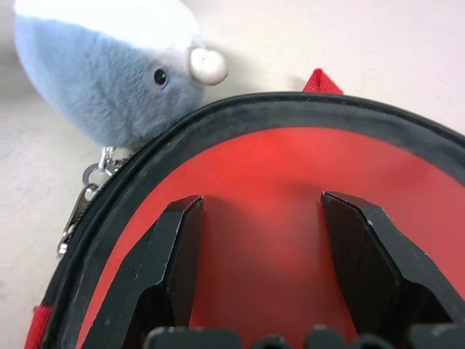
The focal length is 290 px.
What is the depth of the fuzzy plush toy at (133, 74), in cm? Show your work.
True span ≈ 7.3 cm
Endpoints: (27, 74), (227, 74)
Span in pixels = 227 - 27 = 200 px
Depth = focal length × true span / span in pixels = 290 × 7.3 / 200 = 10.6 cm
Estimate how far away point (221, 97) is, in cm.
14.7
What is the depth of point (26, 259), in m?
0.11
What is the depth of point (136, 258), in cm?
6.6
